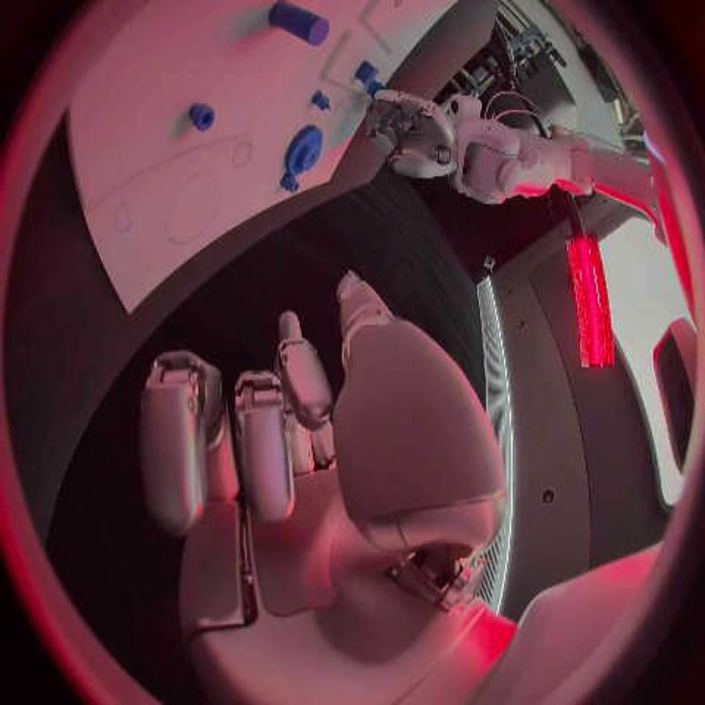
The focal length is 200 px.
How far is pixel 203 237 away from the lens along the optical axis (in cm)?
17.0

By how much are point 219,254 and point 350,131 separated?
27.2cm

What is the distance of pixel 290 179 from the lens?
0.23m

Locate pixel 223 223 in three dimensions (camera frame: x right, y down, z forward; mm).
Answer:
(-146, -122, 188)

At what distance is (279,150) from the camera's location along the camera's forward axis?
17.7cm

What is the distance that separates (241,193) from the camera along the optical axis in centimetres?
17.8

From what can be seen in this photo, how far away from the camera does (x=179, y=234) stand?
134 millimetres

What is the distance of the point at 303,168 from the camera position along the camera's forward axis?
21.3 centimetres

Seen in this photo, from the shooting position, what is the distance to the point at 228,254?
254 millimetres

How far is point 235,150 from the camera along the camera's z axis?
4.95 inches

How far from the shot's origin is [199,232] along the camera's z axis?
0.16m

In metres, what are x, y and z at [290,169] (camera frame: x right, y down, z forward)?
(-0.074, -0.190, 0.208)

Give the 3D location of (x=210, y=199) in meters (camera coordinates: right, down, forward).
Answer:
(-0.133, -0.120, 0.143)
